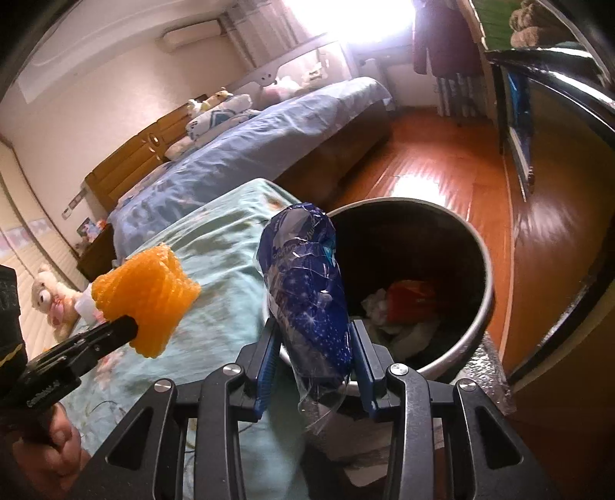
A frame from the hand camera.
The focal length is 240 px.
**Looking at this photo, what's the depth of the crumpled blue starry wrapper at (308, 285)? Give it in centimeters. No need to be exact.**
about 11 cm

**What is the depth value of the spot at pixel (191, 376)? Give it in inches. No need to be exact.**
about 6 in

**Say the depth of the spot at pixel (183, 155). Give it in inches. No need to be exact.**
about 74 in

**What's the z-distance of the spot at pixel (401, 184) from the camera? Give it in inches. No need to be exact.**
about 42 in

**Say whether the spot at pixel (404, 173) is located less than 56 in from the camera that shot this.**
yes

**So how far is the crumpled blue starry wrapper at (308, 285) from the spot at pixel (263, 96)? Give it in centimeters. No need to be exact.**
about 242 cm

